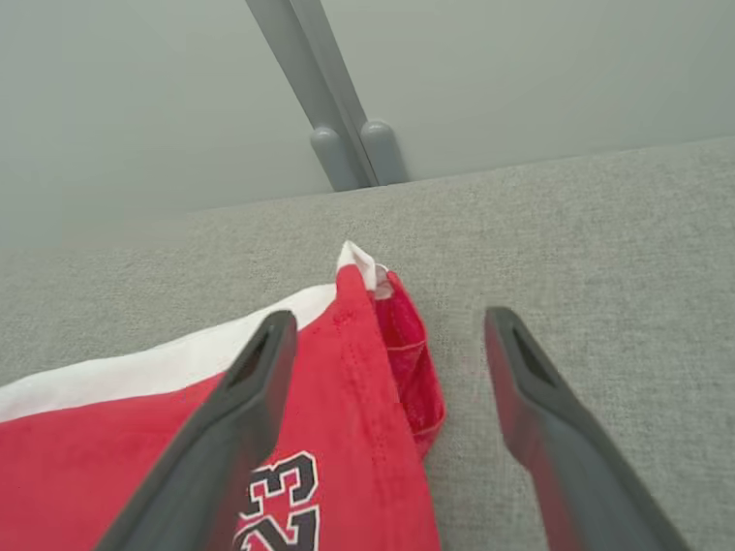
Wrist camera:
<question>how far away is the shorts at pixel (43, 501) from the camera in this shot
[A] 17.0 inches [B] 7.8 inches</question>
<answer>B</answer>
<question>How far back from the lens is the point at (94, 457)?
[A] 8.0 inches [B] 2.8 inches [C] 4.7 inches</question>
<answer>A</answer>
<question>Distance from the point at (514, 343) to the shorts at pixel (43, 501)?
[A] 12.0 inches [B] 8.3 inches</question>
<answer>B</answer>
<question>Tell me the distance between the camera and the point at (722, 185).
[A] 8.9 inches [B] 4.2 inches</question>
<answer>A</answer>
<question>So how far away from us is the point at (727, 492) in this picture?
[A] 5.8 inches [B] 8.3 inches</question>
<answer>A</answer>
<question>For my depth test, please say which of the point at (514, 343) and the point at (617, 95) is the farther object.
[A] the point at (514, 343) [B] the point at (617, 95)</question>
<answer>B</answer>
